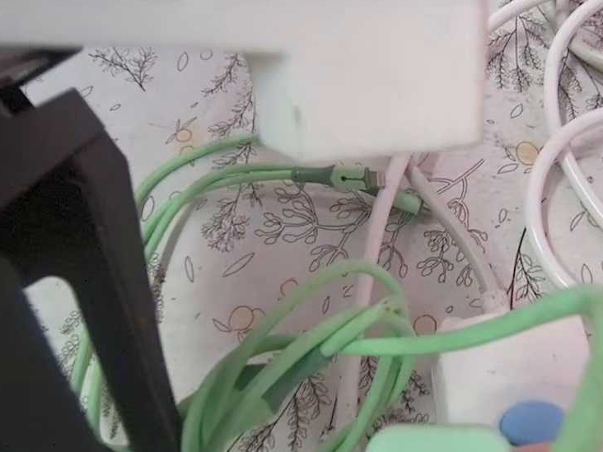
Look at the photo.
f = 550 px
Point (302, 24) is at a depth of 2.5 inches.
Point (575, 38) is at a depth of 9.8 inches.
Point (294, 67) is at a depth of 2.6 inches.
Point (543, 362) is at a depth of 6.5 inches.
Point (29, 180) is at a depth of 3.8 inches.
